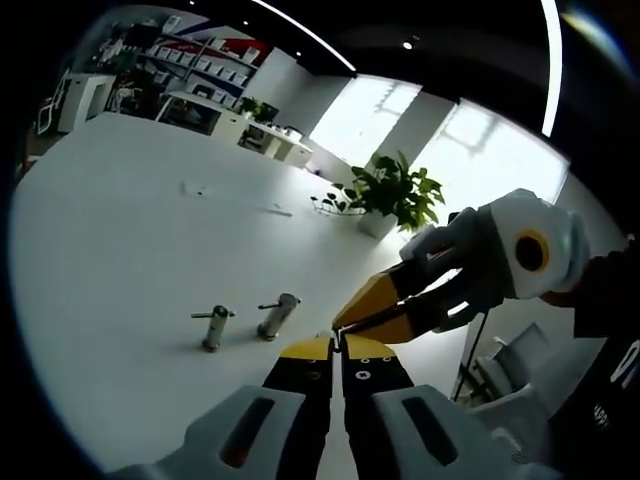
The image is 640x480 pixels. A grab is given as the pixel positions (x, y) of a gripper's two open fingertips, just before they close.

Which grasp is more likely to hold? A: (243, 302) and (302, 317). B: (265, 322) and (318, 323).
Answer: A

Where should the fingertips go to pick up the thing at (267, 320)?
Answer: [[244, 310], [302, 321]]

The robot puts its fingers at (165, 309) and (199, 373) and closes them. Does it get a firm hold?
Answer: No

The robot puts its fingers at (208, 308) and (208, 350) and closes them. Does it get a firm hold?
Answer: Yes

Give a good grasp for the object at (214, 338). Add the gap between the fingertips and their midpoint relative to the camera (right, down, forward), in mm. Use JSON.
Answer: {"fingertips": [[210, 309], [214, 351]], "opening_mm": 45, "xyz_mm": [-109, 77, 157]}

